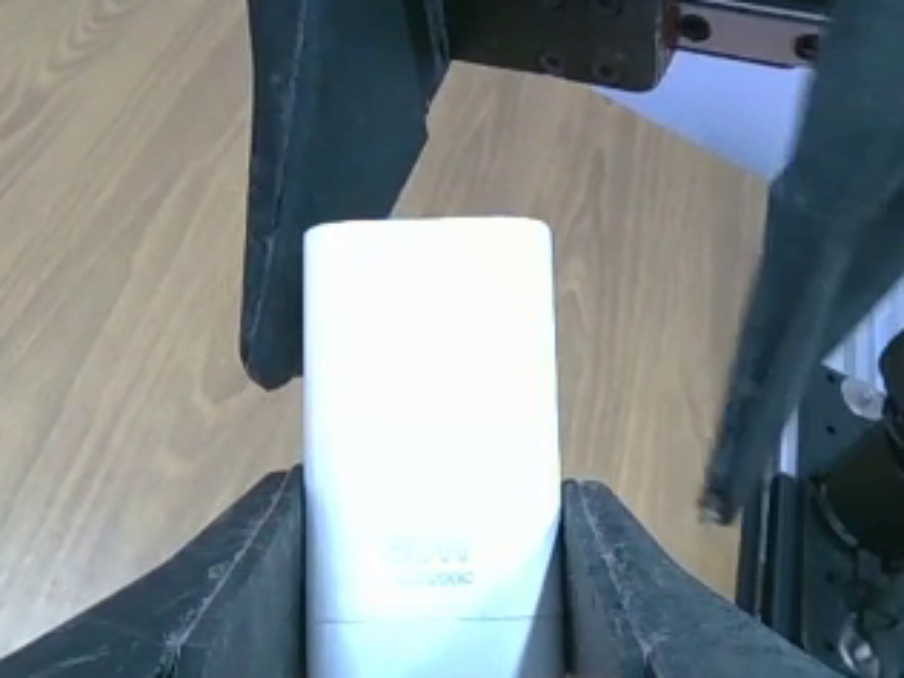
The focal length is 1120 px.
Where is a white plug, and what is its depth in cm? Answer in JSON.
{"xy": [430, 401], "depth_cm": 13.3}
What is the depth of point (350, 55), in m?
0.161
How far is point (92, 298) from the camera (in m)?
0.482
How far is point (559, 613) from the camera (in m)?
0.131
